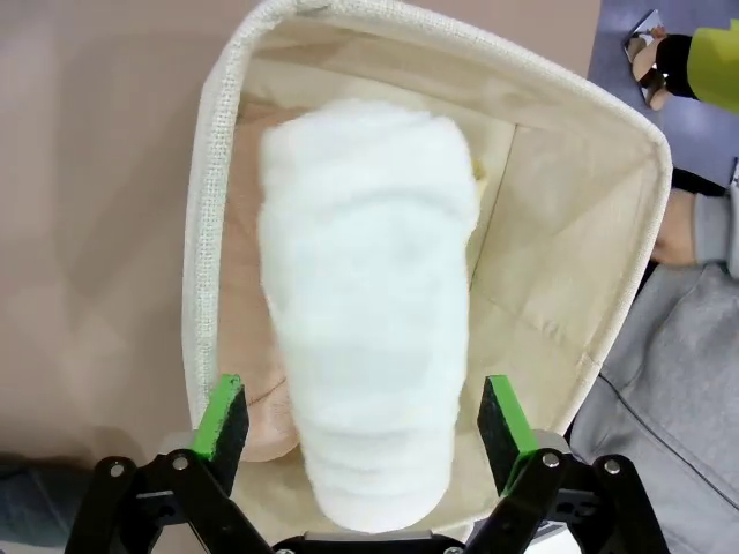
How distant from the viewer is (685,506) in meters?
0.326

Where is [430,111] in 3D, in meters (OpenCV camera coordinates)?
(0.038, -0.113, 0.256)

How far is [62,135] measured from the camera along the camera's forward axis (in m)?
0.189

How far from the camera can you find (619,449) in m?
0.417

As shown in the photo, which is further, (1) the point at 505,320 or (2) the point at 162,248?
(1) the point at 505,320

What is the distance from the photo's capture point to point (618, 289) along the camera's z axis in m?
0.213

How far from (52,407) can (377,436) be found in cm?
27.4

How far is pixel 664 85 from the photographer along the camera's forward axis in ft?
3.795

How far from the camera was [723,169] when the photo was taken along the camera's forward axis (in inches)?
64.76

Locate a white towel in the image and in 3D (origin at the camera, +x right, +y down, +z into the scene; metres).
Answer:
[364,299], at (-0.002, 0.005, 0.145)

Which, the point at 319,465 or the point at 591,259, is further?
the point at 591,259

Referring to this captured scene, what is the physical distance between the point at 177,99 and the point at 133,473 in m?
0.203

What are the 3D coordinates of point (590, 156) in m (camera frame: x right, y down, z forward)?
(0.136, -0.080, 0.226)

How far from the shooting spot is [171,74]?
0.656ft

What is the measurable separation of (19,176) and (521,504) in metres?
0.297

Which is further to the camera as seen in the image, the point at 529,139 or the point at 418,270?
the point at 529,139

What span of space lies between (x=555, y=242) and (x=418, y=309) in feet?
0.506

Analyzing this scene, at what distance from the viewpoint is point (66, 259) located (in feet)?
0.724
